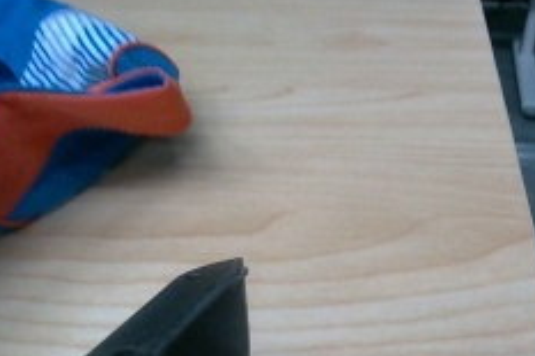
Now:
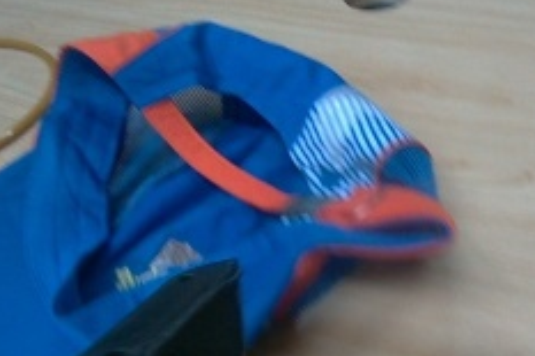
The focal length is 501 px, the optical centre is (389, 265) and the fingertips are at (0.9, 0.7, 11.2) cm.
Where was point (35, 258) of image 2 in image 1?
out of view
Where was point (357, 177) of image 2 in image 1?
[93, 86]
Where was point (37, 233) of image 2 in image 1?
out of view
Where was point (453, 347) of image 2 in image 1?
[206, 222]
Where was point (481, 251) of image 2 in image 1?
[239, 148]
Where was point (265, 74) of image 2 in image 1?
out of view
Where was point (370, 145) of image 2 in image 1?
[100, 49]
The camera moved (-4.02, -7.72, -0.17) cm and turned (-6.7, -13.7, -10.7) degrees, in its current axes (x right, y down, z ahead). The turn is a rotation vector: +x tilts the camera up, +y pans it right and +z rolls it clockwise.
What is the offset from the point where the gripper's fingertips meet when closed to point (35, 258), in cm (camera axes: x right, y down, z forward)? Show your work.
Match in image 1: out of view, so can't triangulate
Depth by eye: about 20.5 cm
Right of the camera = (x - centre x) * depth / focal length = (35 - 389) * 20.5 / 501 = -14.5 cm
Down from the camera = (y - centre y) * depth / focal length = (258 - 265) * 20.5 / 501 = -0.3 cm
From the fingertips = (right, down, depth) - fingertips = (-14.5, -0.3, 20.5) - (0.9, 0.7, 11.2) = (-15.4, -1.0, 9.3) cm
Between the fingers? no
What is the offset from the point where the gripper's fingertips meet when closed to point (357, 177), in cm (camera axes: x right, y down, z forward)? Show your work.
Match in image 1: (93, 86)
Lens distortion: small
Corrected for the turn = (93, 86) rotated by (6.7, 13.7, 10.7) degrees = (266, -2)
Parallax in y = -2 - 177 = -179 px
Pixels from centre = -2 - 265 = -267 px
Depth = (focal length * move down - pixels from centre * move ahead) / parallax = (501 * (-7.72) - (-267) * (-0.17)) / (-179) = (-3867.72 - 45.39) / (-179) = -3913.11 / (-179) = 21.9 cm
Right of the camera = (x - centre x) * depth / focal length = (357 - 389) * 21.9 / 501 = -1.4 cm
Down from the camera = (y - centre y) * depth / focal length = (177 - 265) * 21.9 / 501 = -3.8 cm
From the fingertips = (right, down, depth) - fingertips = (-1.4, -3.8, 21.9) - (0.9, 0.7, 11.2) = (-2.3, -4.5, 10.7) cm
Between the fingers? no
